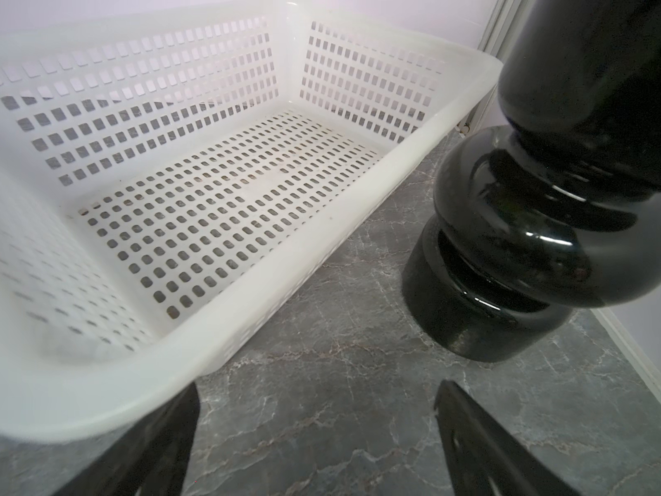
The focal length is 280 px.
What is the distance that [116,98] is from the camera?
22.5 cm

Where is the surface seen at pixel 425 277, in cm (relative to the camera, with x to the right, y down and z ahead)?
(5.8, 1.6, 17.5)

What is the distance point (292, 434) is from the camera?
5.86 inches

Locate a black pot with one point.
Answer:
(537, 257)

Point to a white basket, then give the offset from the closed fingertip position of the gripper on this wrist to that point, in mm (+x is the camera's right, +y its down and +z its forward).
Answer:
[22,386], offset (-67, -18, -35)

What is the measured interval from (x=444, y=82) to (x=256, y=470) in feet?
1.014

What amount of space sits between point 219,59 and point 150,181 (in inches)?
5.37

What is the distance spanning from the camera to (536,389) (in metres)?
0.180

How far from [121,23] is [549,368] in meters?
0.392

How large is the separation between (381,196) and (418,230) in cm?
13.8

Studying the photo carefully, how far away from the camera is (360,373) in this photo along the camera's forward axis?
0.171 m

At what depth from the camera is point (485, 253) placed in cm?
12.9

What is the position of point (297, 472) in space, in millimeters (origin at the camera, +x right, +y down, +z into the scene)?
(-17, 104, 140)

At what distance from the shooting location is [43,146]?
0.659ft

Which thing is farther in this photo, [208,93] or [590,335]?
[208,93]

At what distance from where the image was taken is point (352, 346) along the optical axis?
0.180 metres

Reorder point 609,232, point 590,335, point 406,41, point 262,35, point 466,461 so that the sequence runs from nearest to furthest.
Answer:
1. point 466,461
2. point 609,232
3. point 590,335
4. point 406,41
5. point 262,35

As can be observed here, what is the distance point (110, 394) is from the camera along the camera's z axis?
0.065 metres

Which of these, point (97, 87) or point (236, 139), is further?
point (236, 139)
